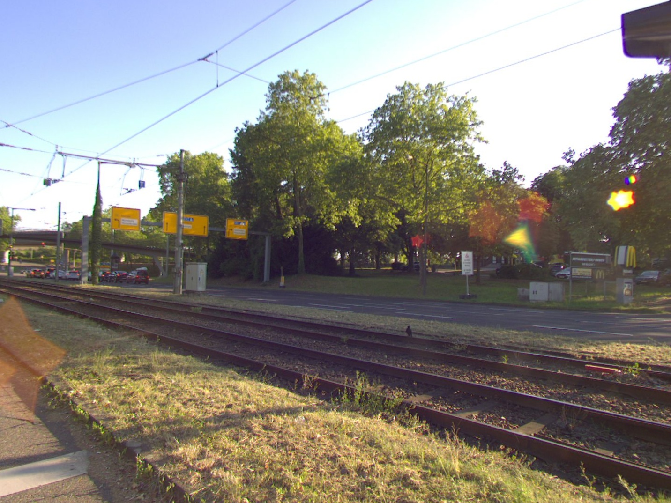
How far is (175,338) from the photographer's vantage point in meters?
11.4

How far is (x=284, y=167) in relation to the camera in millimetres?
47219

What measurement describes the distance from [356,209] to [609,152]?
1007 inches

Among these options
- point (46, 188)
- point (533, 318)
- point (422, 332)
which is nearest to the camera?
point (422, 332)

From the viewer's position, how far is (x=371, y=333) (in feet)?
40.7

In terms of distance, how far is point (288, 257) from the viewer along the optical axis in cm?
5412

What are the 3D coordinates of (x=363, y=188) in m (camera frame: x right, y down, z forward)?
(2.26, -4.88, 37.22)

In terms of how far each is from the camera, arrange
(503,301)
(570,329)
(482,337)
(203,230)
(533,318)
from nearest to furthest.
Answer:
(482,337) < (570,329) < (533,318) < (503,301) < (203,230)

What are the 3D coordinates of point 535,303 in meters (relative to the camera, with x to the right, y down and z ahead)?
(11.71, 2.97, 27.21)

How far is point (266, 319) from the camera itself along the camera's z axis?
16.0m

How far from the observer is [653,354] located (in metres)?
8.93

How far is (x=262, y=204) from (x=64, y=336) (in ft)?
144

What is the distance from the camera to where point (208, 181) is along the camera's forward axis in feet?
226

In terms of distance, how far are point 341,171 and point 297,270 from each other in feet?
59.2

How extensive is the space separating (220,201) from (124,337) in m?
54.2

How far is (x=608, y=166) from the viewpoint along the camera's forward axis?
35130mm

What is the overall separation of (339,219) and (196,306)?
32904 mm

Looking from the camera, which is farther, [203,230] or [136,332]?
[203,230]

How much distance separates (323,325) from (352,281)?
107 ft

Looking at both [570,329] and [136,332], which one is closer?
[136,332]

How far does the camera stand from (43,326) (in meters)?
11.3

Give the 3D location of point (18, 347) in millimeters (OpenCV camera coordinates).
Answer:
(-5746, 1688, 8493)

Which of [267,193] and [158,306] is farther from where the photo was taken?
[267,193]
